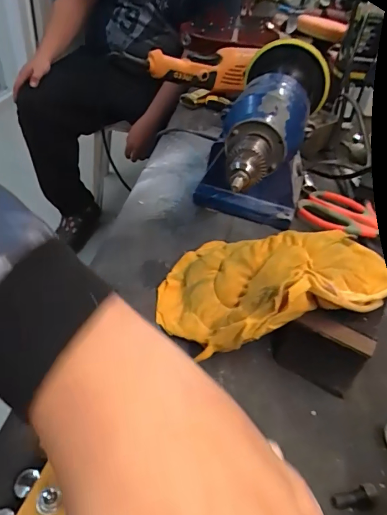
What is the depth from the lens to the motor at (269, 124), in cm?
50.7
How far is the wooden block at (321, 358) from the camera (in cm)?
32.3
